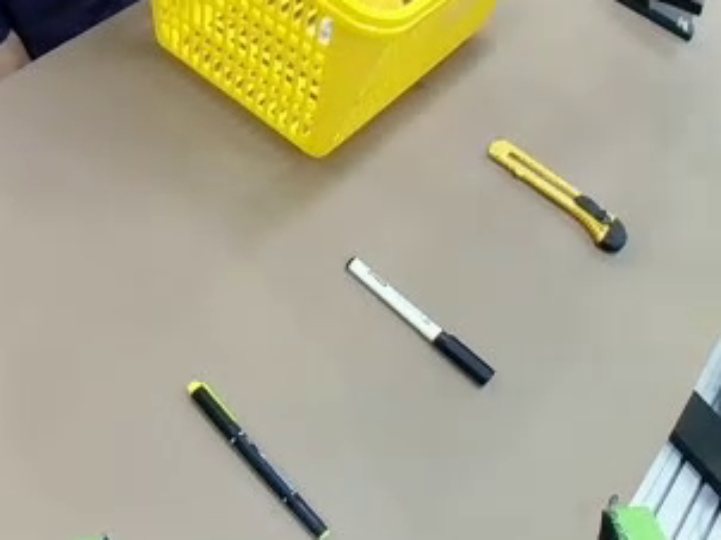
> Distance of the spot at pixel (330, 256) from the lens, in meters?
0.655 m.
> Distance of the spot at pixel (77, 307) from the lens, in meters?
0.577 m.
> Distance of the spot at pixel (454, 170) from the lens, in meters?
0.736 m.
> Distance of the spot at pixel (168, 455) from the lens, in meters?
0.537 m.
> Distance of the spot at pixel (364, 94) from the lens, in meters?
0.642 m.
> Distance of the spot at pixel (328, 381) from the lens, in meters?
0.597 m.
